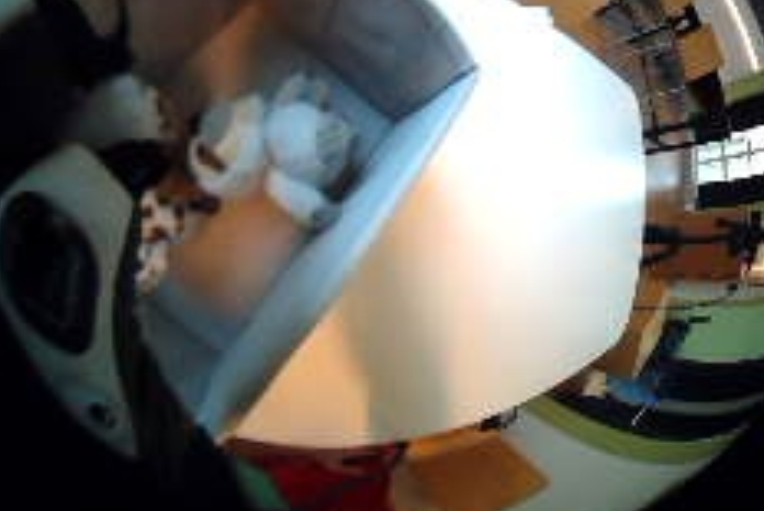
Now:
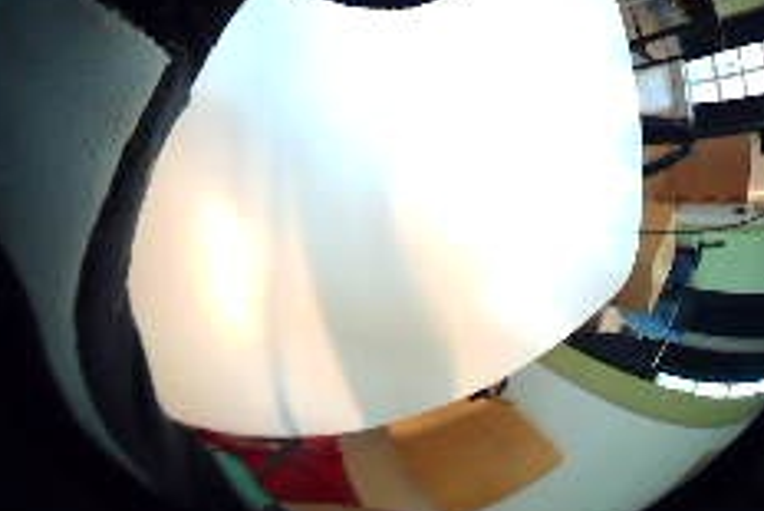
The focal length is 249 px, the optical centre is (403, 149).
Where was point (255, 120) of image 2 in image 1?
[485, 266]
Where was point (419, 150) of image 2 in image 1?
[545, 277]
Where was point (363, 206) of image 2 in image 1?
[519, 306]
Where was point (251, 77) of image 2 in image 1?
[487, 244]
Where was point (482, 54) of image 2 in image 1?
[580, 219]
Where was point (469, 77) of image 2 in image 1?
[572, 235]
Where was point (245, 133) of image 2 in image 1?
[480, 272]
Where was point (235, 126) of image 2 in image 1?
[477, 269]
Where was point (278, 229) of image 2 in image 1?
[483, 317]
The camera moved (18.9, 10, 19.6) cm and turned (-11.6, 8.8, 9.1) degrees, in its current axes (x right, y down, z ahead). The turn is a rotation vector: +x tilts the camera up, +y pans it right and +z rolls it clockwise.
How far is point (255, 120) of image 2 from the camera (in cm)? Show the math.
Match in image 1: (485, 266)
Lens distortion: too large to triangulate
Depth by eye ≈ 16.2 cm
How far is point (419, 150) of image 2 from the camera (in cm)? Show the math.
Match in image 1: (545, 277)
Lens distortion: too large to triangulate
Depth by eye ≈ 21.9 cm
